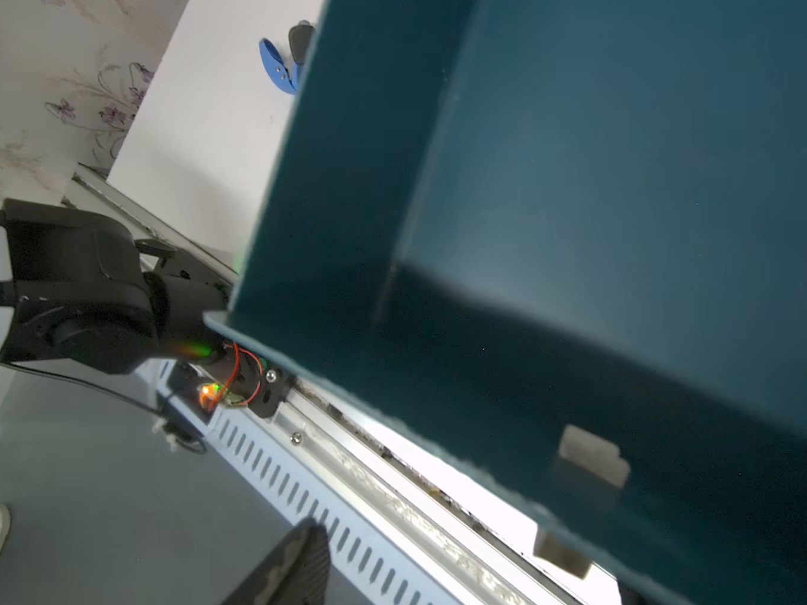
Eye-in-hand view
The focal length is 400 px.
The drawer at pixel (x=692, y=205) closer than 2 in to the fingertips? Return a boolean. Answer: false
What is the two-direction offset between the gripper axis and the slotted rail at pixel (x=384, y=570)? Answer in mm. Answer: left 55 mm; down 186 mm
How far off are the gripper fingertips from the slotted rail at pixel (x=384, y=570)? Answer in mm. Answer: ~225 mm
